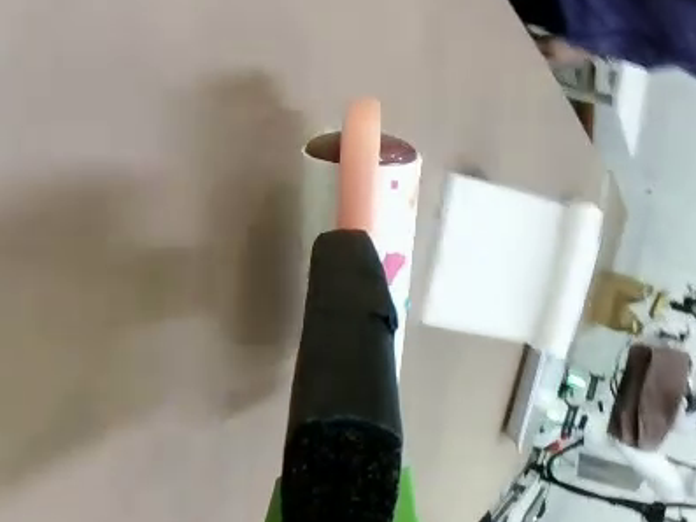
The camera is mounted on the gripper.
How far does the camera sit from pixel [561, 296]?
42.5 centimeters.
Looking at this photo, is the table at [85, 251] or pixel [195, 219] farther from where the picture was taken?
Pixel [195, 219].
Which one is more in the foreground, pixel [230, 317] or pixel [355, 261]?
Pixel [355, 261].
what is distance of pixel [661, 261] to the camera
352.4 centimeters.
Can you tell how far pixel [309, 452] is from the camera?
9.8 centimeters.
